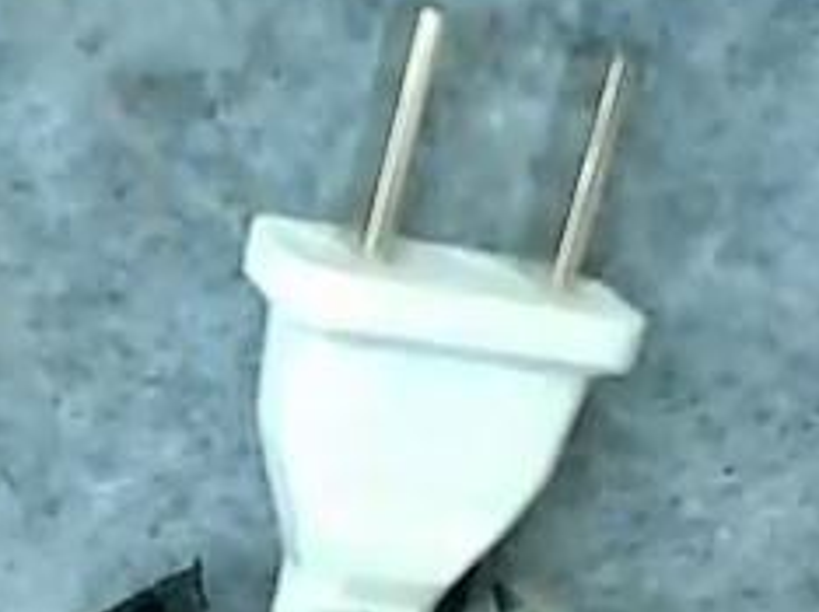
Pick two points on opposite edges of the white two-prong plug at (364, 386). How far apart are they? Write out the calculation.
Actual size ≈ 2.2 cm
Endpoints: (268, 324), (538, 499)
Size in the image = √((538 − 268)² + (499 − 324)²) = 322 px
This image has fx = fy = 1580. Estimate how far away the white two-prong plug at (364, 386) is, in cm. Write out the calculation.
Depth = focal length × actual size / size in the image = 1580 × 2.2 / 322 = 10.8 cm
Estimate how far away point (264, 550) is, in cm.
11.9
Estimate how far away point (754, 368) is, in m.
0.11
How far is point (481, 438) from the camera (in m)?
0.10
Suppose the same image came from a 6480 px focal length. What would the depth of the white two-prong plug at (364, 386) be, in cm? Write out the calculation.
Depth = focal length × actual size / size in the image = 6480 × 2.2 / 322 = 44.3 cm
